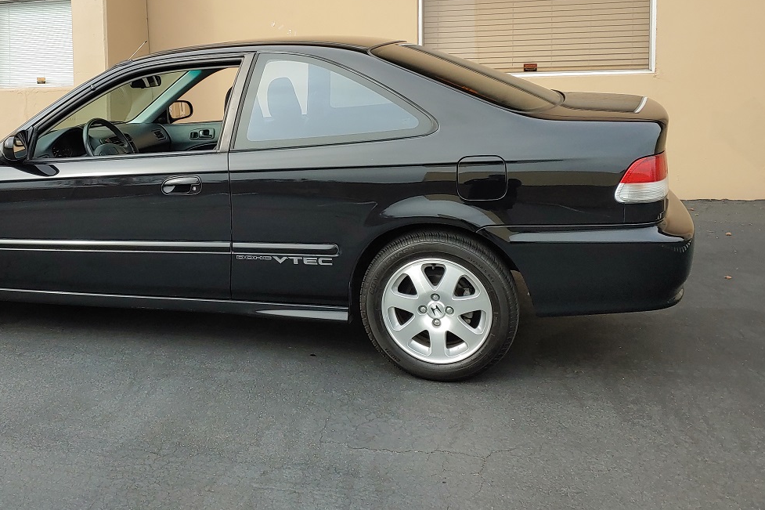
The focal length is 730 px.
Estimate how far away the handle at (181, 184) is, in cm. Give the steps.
Opposite edges: (161, 186), (201, 185)
Physical size ≈ 16.8 cm
Size in pixels = √((201 - 161)² + (186 - 185)²) = 40 px
Depth = focal length · physical size / size in pixels = 730 · 16.8 / 40 = 306.6 cm
